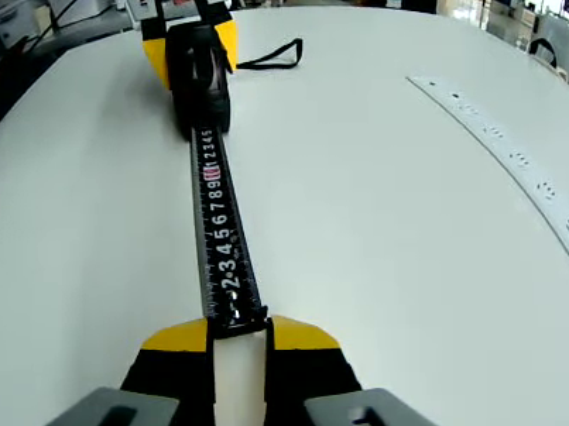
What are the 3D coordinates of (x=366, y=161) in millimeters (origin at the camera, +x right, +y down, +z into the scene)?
(62, -37, 215)

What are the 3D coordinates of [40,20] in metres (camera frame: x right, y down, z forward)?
(-1.023, -0.806, 0.744)

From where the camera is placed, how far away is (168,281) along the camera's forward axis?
0.148 m

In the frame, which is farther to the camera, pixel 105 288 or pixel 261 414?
pixel 105 288

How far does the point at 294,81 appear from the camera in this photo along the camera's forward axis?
0.301 meters

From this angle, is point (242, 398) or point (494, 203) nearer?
point (242, 398)

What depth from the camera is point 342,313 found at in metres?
0.141

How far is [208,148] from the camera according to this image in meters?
0.199

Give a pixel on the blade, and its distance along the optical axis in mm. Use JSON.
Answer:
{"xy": [213, 213], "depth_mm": 163}

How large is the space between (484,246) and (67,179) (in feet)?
1.033

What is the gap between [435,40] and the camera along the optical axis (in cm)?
46.2

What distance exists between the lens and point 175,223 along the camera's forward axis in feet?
0.571

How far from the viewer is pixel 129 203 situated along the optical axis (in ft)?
0.599

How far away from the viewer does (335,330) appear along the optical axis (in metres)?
0.135

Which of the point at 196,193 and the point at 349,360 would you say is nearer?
the point at 349,360

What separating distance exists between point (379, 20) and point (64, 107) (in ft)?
2.051

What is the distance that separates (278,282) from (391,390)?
0.080 metres
